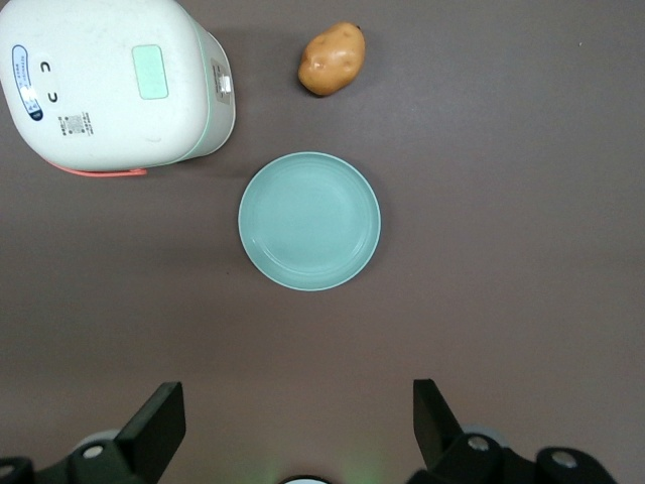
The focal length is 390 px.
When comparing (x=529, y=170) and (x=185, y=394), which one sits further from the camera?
(x=185, y=394)

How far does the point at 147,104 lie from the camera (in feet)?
1.15

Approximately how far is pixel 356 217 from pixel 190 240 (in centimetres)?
24.6

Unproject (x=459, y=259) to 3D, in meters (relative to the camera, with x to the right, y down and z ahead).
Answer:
(0.195, 0.025, 0.574)

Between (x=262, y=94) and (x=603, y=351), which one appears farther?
(x=603, y=351)

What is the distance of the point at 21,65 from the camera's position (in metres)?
0.34

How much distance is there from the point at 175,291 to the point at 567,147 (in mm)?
603

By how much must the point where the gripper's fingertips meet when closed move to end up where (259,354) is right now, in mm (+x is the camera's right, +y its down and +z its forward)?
(-98, 126, 466)

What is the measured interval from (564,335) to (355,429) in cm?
37.1

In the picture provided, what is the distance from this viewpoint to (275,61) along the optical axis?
19.99 inches

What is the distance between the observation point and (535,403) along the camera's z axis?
25.07 inches

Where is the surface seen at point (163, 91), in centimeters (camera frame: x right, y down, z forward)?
(-14.7, -13.6, 34.7)

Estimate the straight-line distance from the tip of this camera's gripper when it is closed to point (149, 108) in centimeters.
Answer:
30.4

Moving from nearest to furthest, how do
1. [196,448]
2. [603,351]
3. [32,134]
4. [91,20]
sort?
[91,20], [32,134], [603,351], [196,448]

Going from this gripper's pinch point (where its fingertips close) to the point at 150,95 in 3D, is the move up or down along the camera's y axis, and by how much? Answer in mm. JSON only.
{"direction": "up", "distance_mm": 186}

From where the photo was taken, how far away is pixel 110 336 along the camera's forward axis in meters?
0.62

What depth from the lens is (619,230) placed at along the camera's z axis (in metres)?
0.56

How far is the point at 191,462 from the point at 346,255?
18.56 inches

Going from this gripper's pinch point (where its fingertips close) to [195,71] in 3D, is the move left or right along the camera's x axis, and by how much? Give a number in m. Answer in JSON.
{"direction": "left", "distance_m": 0.112}

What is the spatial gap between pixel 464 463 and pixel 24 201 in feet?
2.23

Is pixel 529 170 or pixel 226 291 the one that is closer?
pixel 529 170

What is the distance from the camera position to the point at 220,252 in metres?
0.58

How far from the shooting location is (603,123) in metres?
0.52

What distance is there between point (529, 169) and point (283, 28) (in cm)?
38.3

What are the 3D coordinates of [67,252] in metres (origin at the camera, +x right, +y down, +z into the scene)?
(-0.393, 0.015, 0.582)

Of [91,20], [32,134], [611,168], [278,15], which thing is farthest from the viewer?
[611,168]

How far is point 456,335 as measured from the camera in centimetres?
60.6
